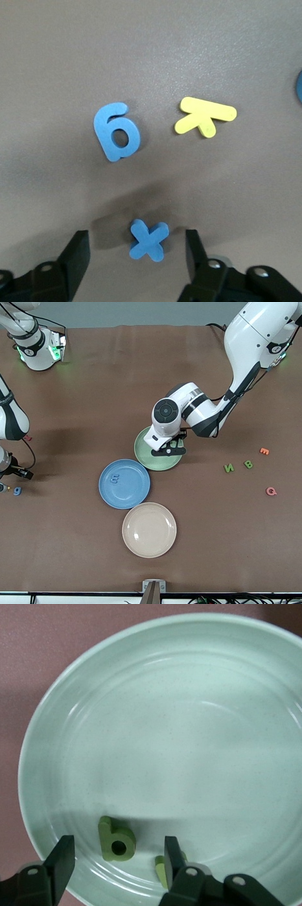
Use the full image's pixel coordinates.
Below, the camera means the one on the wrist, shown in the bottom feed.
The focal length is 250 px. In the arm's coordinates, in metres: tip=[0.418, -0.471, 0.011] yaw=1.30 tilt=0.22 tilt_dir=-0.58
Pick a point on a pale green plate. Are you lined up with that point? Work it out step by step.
Pale green plate: at (184, 720)
Spot straight below the gripper: (120, 847)
Gap right in the image ≈ 0.041 m
Gap up in the image ≈ 0.087 m
Image right, in the arm's axes = (cos(yaw), sin(yaw)) = (cos(1.30), sin(1.30)) = (0.267, 0.964)
Image up, in the arm's axes = (-sin(yaw), cos(yaw)) = (-0.964, 0.267)
Move = gap right · image right + gap up · image up = 0.041 · (0.267, 0.964) + 0.087 · (-0.964, 0.267) = (-0.073, 0.063) m
New position = tip + move = (0.418, -0.471) + (-0.073, 0.063) = (0.345, -0.408) m
Length of the move = √((-0.073)² + 0.063²) = 0.096 m
Lined up (within 0.02 m)? 0.096 ≥ 0.02, so no
